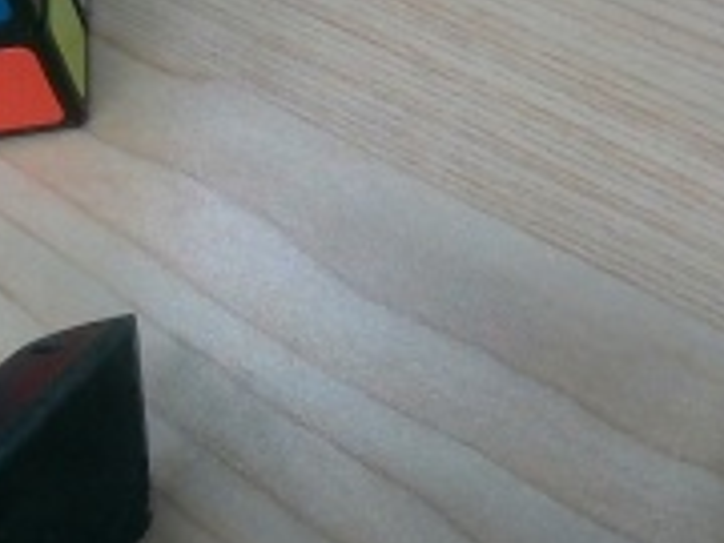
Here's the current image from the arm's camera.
checking depth order, the spot at pixel column 536, row 207 or the spot at pixel column 62, row 436 nearer the camera? The spot at pixel column 62, row 436, by the look of it.
Roughly how much farther back than the spot at pixel column 34, row 396 is the spot at pixel column 251, row 134? Approximately 5.9 centimeters.
Let me know the depth of the spot at pixel column 271, row 207. About 12.2 centimeters from the camera.
What is the depth value of the spot at pixel column 681, row 355? Close to 10.8 centimeters.
Please report the distance between the lens and the spot at pixel column 673, row 122. 12.7 centimeters or so.
